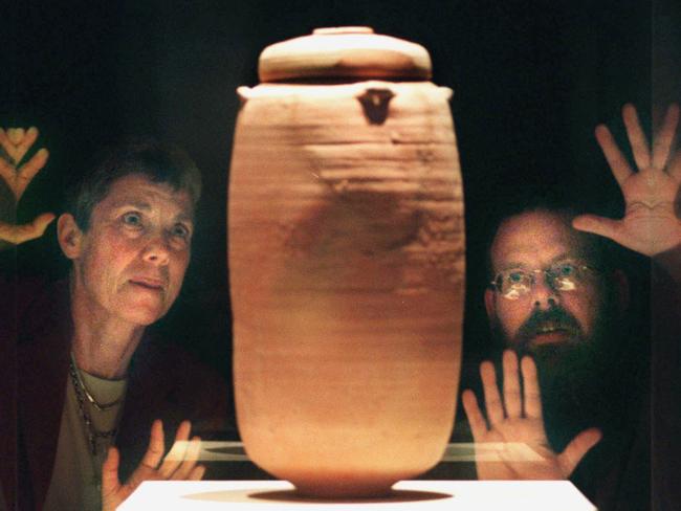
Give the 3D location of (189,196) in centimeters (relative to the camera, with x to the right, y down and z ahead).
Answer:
(-31, -12, 309)

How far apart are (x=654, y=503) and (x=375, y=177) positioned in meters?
1.00

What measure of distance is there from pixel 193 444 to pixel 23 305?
453 mm

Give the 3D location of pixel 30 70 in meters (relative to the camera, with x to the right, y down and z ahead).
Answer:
(-0.62, -0.37, 3.07)

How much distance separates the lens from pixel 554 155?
3043 millimetres

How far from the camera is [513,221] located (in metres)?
3.08

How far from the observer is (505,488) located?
2795mm

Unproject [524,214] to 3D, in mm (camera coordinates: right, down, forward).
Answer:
(370, -83, 3078)

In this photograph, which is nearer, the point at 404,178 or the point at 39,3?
the point at 404,178

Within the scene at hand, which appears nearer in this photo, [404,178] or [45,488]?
[404,178]

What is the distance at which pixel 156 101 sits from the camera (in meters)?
3.06

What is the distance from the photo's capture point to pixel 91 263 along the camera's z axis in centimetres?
314

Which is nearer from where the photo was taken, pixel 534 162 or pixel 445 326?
pixel 445 326

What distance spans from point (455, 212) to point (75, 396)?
3.23 feet

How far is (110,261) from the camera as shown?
10.3 ft

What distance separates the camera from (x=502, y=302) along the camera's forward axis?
309cm

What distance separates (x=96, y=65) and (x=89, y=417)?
2.35 ft

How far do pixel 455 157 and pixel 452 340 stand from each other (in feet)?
1.03

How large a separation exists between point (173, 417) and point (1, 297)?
437mm

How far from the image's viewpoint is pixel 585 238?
3.11m

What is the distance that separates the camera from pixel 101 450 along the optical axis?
311 centimetres
